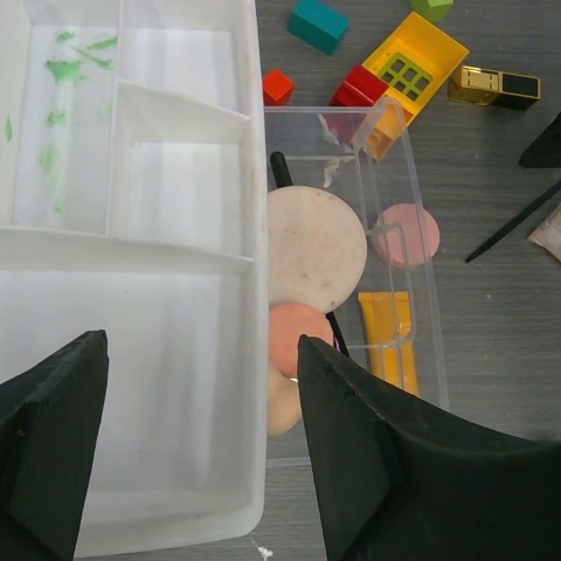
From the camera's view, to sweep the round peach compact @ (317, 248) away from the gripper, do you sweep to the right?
Yes
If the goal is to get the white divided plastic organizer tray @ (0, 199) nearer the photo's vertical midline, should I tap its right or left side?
Left
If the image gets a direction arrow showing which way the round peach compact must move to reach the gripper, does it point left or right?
Left
